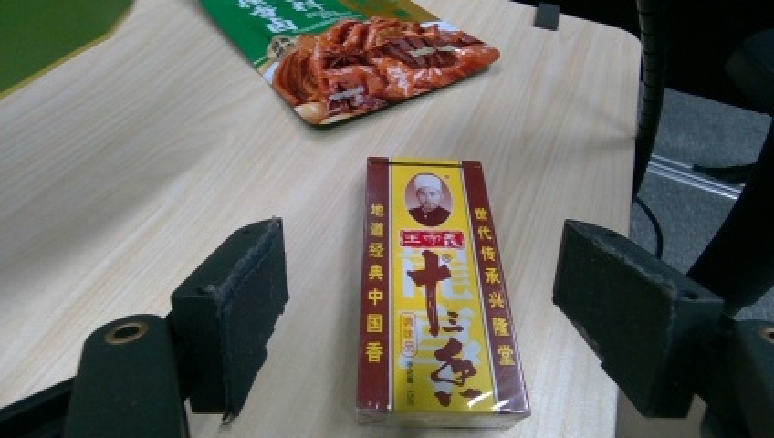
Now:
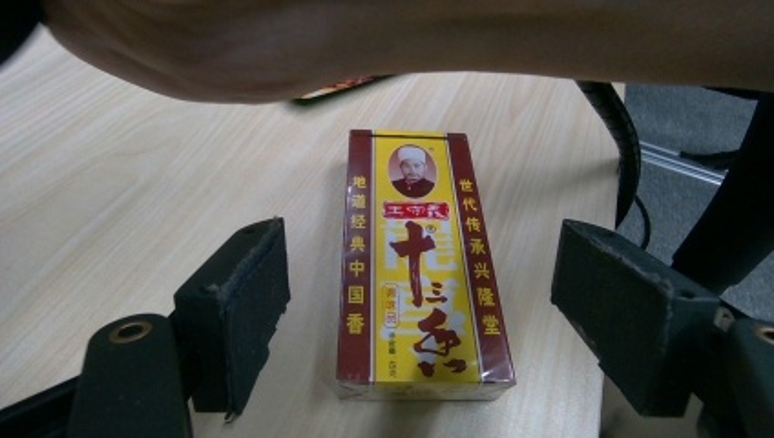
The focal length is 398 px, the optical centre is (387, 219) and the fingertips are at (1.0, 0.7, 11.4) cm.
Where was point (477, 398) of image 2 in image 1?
[492, 427]
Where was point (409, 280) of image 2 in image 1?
[426, 309]
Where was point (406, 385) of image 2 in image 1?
[423, 414]
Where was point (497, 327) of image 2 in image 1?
[512, 357]
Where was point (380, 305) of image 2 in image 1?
[398, 334]
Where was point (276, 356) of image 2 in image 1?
[296, 381]
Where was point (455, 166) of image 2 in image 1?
[470, 195]
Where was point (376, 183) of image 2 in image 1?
[394, 211]
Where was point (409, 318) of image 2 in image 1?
[426, 347]
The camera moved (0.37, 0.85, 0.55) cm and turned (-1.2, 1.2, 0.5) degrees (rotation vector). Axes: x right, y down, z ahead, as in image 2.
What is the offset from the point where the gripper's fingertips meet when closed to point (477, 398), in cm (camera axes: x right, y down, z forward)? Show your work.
Same point in image 1: (492, 427)
Lens distortion: small
With the camera's turn undone = (492, 427) rotated by (1.2, -1.2, -0.5) degrees = (484, 415)
Shift in y = 415 - 398 = 17 px
Pixels from centre = 415 - 219 = 196 px
Depth = (focal length * move down - pixels from centre * move ahead) / shift = (398 * 0.85 - 196 * 0.55) / 17 = (338.3 - 107.8) / 17 = 230.5 / 17 = 13.6 cm
Right of the camera = (x - centre x) * depth / focal length = (477 - 387) * 13.6 / 398 = 3.1 cm
Down from the camera = (y - centre y) * depth / focal length = (398 - 219) * 13.6 / 398 = 6.1 cm
From the fingertips = (right, down, depth) - fingertips = (3.1, 6.1, 13.6) - (1.0, 0.7, 11.4) = (2.1, 5.4, 2.2) cm
Between the fingers? no
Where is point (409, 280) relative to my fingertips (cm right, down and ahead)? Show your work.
Same point in image 1: (426, 309)
Lens distortion: small
With the camera's turn undone = (426, 309) rotated by (1.2, -1.2, -0.5) degrees = (418, 300)
Shift in y = 300 - 280 = 20 px
Pixels from centre = 300 - 219 = 81 px
Depth = (focal length * move down - pixels from centre * move ahead) / shift = (398 * 0.85 - 81 * 0.55) / 20 = (338.3 - 44.55) / 20 = 293.75 / 20 = 14.7 cm
Right of the camera = (x - centre x) * depth / focal length = (409 - 387) * 14.7 / 398 = 0.8 cm
Down from the camera = (y - centre y) * depth / focal length = (280 - 219) * 14.7 / 398 = 2.3 cm
From the fingertips = (right, down, depth) - fingertips = (0.8, 2.3, 14.7) - (1.0, 0.7, 11.4) = (-0.2, 1.6, 3.3) cm
Between the fingers? no
